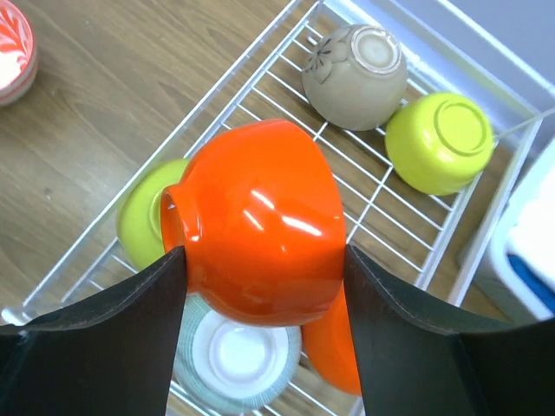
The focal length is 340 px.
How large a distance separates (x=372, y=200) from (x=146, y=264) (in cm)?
25.2

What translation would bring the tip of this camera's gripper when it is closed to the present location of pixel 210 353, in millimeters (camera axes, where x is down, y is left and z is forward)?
(81, 43, 88)

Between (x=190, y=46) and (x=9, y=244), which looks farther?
(x=190, y=46)

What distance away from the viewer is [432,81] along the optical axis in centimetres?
45.7

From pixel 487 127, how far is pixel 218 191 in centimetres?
32.0

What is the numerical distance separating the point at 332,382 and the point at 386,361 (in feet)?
0.681

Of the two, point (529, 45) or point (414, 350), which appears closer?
point (414, 350)

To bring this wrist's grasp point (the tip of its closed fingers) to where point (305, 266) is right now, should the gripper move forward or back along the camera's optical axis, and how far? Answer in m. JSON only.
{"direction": "back", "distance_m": 0.019}

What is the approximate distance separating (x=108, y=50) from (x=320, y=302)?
382 millimetres

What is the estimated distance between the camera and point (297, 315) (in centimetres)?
14.2

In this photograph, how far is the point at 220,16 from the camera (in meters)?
0.416

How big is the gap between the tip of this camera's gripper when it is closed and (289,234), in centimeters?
2.6

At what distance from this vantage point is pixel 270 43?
42.1cm

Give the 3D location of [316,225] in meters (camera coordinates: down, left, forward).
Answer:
(0.006, -0.014, 0.131)

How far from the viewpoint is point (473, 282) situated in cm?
40.1

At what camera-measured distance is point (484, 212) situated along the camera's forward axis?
427 mm

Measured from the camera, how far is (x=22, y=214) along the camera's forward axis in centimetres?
32.3

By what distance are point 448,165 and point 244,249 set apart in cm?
27.6

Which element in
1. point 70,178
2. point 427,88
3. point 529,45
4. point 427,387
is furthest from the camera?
point 427,88

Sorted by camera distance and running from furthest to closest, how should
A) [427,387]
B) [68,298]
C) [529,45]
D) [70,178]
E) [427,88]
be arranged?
[427,88] > [529,45] > [70,178] > [68,298] > [427,387]

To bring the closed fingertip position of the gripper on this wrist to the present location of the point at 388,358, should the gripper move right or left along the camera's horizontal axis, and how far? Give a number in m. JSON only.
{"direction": "right", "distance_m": 0.034}

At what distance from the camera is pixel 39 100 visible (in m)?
0.349

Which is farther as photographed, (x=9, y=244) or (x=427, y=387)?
(x=9, y=244)

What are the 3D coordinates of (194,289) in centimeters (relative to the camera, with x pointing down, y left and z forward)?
(3.4, 3.6, 14.3)

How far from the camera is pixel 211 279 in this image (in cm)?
13.4

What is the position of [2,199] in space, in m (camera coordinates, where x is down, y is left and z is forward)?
(-0.010, 0.266, 0.322)

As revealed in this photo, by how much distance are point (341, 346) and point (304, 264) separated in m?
0.159
